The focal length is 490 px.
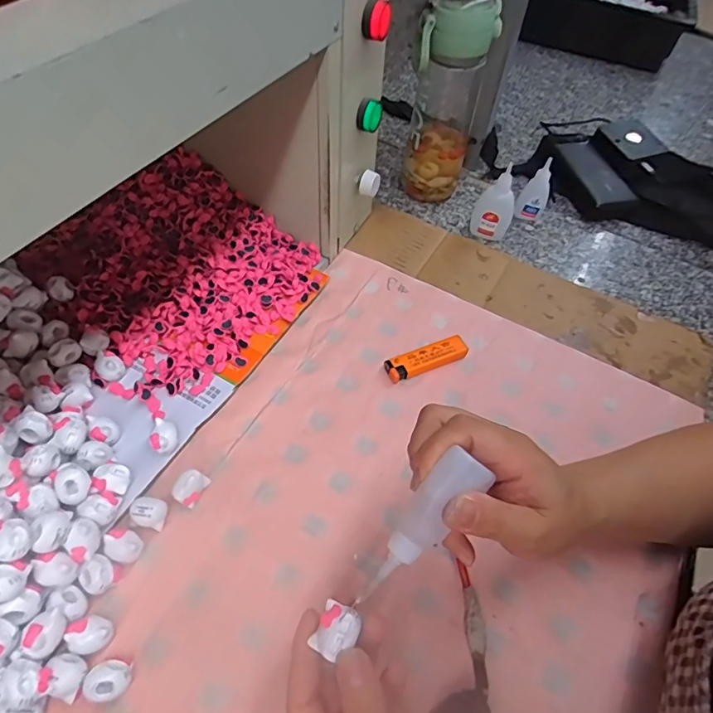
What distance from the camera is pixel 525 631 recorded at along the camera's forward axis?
331 mm

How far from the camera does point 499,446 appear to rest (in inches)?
9.58

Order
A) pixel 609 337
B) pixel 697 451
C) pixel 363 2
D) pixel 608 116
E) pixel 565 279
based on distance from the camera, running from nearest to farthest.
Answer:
pixel 697 451 → pixel 363 2 → pixel 609 337 → pixel 565 279 → pixel 608 116

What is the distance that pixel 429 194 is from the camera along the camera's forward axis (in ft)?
1.99

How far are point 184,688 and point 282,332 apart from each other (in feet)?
0.91

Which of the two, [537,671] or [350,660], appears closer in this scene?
[350,660]

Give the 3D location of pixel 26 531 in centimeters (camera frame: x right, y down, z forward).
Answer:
(-20.2, 10.7, 29.7)

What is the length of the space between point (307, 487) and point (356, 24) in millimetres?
358

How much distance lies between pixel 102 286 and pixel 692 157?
0.79 metres

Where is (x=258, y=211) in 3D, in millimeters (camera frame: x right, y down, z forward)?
(-103, -151, 508)

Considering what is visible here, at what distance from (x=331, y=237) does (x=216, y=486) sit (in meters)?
0.27

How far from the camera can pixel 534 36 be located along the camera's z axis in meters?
0.86

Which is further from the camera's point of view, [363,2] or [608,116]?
[608,116]

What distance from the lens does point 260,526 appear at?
0.36m

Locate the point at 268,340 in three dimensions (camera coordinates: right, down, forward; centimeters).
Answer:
(-8.2, -1.5, 44.9)

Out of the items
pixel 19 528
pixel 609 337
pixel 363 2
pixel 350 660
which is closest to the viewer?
pixel 350 660

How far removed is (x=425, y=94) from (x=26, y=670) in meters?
0.58

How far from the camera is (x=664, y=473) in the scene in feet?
1.01

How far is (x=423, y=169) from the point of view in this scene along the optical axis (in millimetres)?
592

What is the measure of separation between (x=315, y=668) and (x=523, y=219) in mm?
541

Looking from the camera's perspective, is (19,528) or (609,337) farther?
(609,337)

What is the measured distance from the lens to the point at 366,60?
1.333 feet

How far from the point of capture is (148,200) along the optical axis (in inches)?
19.28
